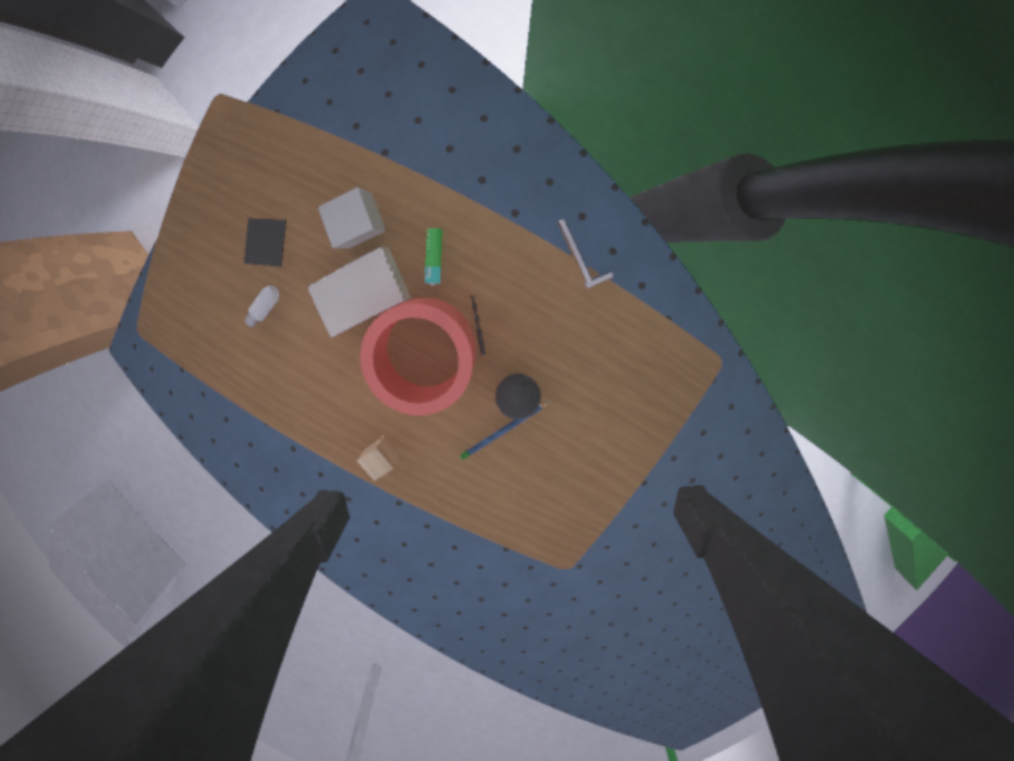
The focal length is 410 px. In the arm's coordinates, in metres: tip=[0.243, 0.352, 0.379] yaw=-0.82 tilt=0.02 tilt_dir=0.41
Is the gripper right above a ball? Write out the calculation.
Ball: at (517, 397)
Where the gripper would land: (506, 321)
Offset right in the image: about 0.008 m
Offset up in the image: about -0.061 m
Image right, in the arm's axes = (cos(yaw), sin(yaw)) = (cos(-0.82), sin(-0.82)) = (0.682, -0.731)
Image up, in the arm's axes = (-sin(yaw), cos(yaw)) = (0.731, 0.682)
Move = offset right * image right + offset up * image up = 0.008 * (0.682, -0.731) + (-0.061) * (0.731, 0.682) = (-0.039, -0.047) m
Goal = tip + move = (0.243, 0.352) + (-0.039, -0.047) = (0.204, 0.305) m
Distance to move = sqrt((-0.039)^2 + (-0.047)^2) = 0.061 m
Lined up (within 0.02 m)? 0.061 >= 0.02, so no
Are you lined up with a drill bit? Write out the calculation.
Drill bit: at (479, 328)
Where the gripper would land: (506, 321)
Offset right in the image: about -0.026 m
Offset up in the image: about -0.006 m
Image right, in the arm's axes = (cos(yaw), sin(yaw)) = (cos(-0.82), sin(-0.82)) = (0.682, -0.731)
Image up, in the arm's axes = (-sin(yaw), cos(yaw)) = (0.731, 0.682)
Move = offset right * image right + offset up * image up = -0.026 * (0.682, -0.731) + (-0.006) * (0.731, 0.682) = (-0.022, 0.015) m
Goal = tip + move = (0.243, 0.352) + (-0.022, 0.015) = (0.221, 0.367) m
Distance to move = sqrt((-0.022)^2 + 0.015^2) = 0.027 m
Lined up (within 0.02 m)? 0.027 >= 0.02, so no
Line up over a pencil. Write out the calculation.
Pencil: at (498, 433)
Where the gripper would land: (506, 321)
Offset right in the image: about -0.011 m
Offset up in the image: about -0.111 m
Image right, in the arm's axes = (cos(yaw), sin(yaw)) = (cos(-0.82), sin(-0.82)) = (0.682, -0.731)
Image up, in the arm's axes = (-sin(yaw), cos(yaw)) = (0.731, 0.682)
Move = offset right * image right + offset up * image up = -0.011 * (0.682, -0.731) + (-0.111) * (0.731, 0.682) = (-0.089, -0.068) m
Goal = tip + move = (0.243, 0.352) + (-0.089, -0.068) = (0.154, 0.284) m
Distance to move = sqrt((-0.089)^2 + (-0.068)^2) = 0.112 m
Lined up already (within 0.02 m)? 0.112 >= 0.02, so no
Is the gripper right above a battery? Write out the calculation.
Battery: at (433, 256)
Where the gripper would land: (506, 321)
Offset right in the image: about -0.064 m
Offset up in the image: about 0.063 m
Image right, in the arm's axes = (cos(yaw), sin(yaw)) = (cos(-0.82), sin(-0.82)) = (0.682, -0.731)
Image up, in the arm's axes = (-sin(yaw), cos(yaw)) = (0.731, 0.682)
Move = offset right * image right + offset up * image up = -0.064 * (0.682, -0.731) + 0.063 * (0.731, 0.682) = (0.002, 0.090) m
Goal = tip + move = (0.243, 0.352) + (0.002, 0.090) = (0.245, 0.442) m
Distance to move = sqrt(0.002^2 + 0.090^2) = 0.090 m
Lined up (within 0.02 m)? 0.090 >= 0.02, so no
